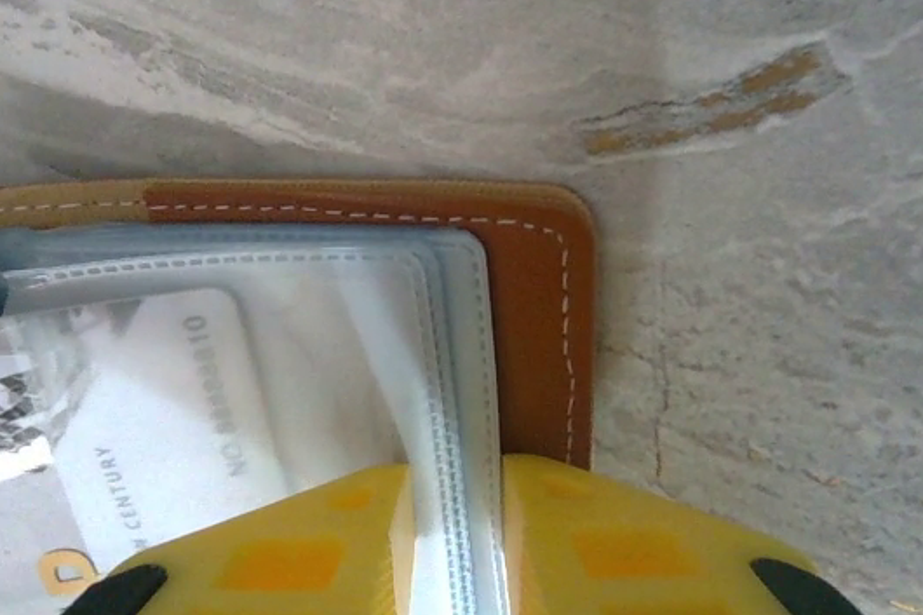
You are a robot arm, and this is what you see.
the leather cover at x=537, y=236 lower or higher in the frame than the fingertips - Higher
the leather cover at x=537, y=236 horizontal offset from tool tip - 9 mm to the right
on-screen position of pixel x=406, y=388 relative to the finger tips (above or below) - Above
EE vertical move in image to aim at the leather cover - Up
